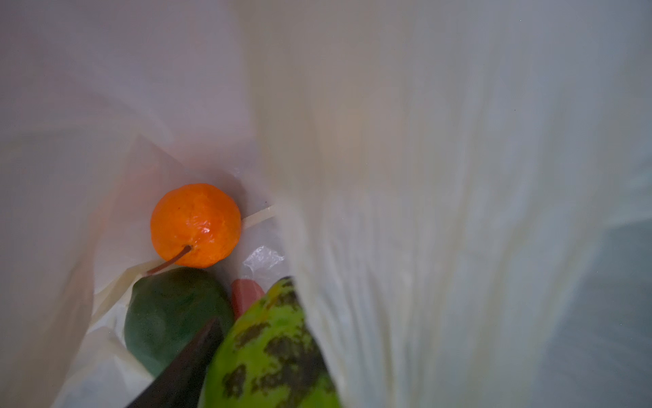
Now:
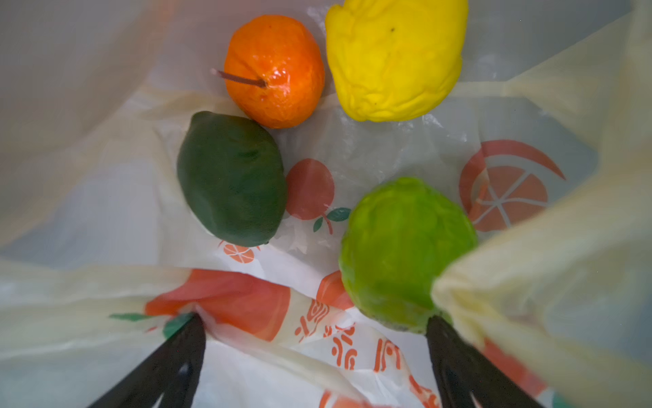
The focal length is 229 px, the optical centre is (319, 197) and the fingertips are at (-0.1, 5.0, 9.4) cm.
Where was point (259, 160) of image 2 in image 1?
[196, 301]
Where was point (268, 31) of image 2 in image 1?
[178, 212]
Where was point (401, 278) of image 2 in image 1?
out of view
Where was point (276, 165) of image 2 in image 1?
[214, 295]
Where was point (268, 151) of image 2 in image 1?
[203, 288]
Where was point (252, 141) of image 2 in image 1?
[187, 287]
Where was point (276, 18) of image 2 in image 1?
[182, 197]
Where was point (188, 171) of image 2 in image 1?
[134, 340]
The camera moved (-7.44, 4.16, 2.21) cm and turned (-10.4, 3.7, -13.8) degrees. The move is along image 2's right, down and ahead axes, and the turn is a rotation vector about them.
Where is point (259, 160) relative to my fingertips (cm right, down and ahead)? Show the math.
Same point in image 1: (196, 301)
Lens distortion: small
Without the rotation = (196, 301) rotated by (10.4, -3.7, 13.8) degrees = (167, 225)
Parallax in x = 167 - 259 = -92 px
Pixels from centre = 167 - 319 = -152 px
Depth = (focal length * move right - pixels from centre * move ahead) / parallax = (229 * (-7.44) - (-152) * 2.21) / (-92) = (-1703.76 - (-335.92)) / (-92) = -1367.84 / (-92) = 14.9 cm
Right of the camera ~ -3.8 cm
Down from the camera ~ -2.2 cm
From the fingertips = (right, down, depth) - fingertips = (-3.8, -2.2, 14.9) - (-0.1, 5.0, 9.4) = (-3.7, -7.2, 5.5) cm
Between the fingers? no
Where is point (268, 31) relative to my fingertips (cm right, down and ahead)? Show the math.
Same point in image 1: (178, 212)
Lens distortion: small
Without the rotation = (178, 212) rotated by (10.4, -3.7, 13.8) degrees = (160, 132)
Parallax in x = 160 - 268 = -108 px
Pixels from centre = 160 - 319 = -159 px
Depth = (focal length * move right - pixels from centre * move ahead) / parallax = (229 * (-7.44) - (-159) * 2.21) / (-108) = (-1703.76 - (-351.39)) / (-108) = -1352.37 / (-108) = 12.5 cm
Right of the camera ~ -2.8 cm
Down from the camera ~ -8.5 cm
From the fingertips = (right, down, depth) - fingertips = (-2.8, -8.5, 12.5) - (-0.1, 5.0, 9.4) = (-2.7, -13.5, 3.1) cm
Between the fingers? no
